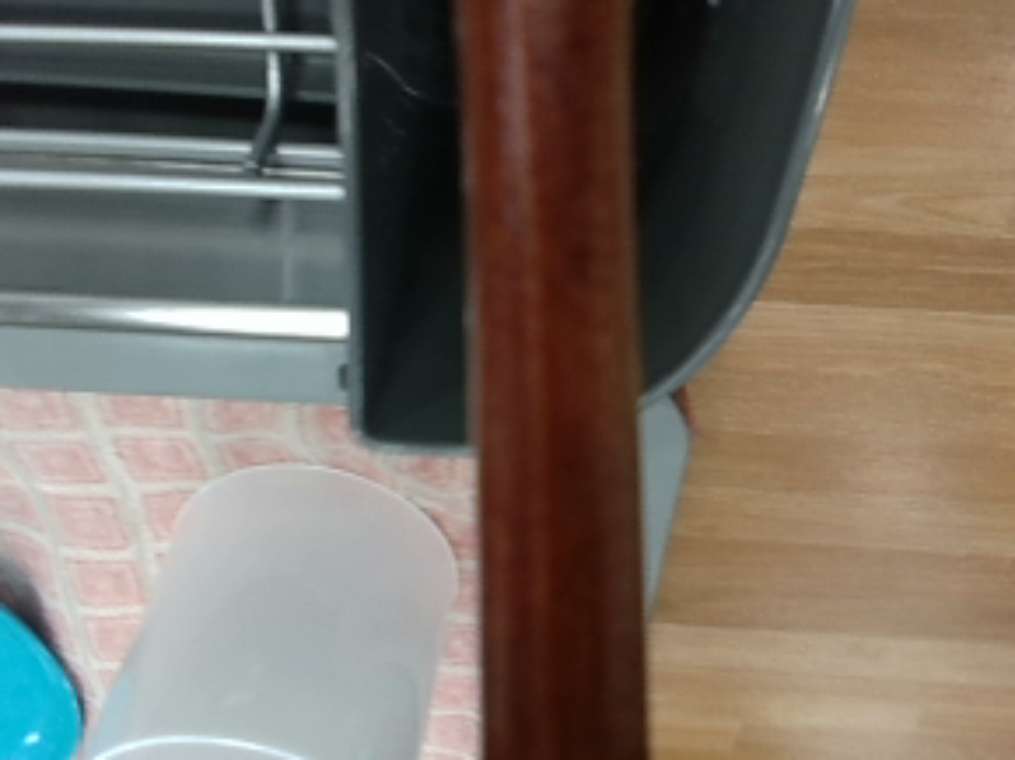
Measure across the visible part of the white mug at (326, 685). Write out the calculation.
Real span ≈ 6.5 cm
Opposite edges: (139, 634), (429, 713)
Span in pixels = √((429 - 139)² + (713 - 634)²) = 301 px
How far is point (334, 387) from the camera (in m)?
0.20
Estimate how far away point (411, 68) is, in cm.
15.7
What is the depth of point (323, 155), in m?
0.23
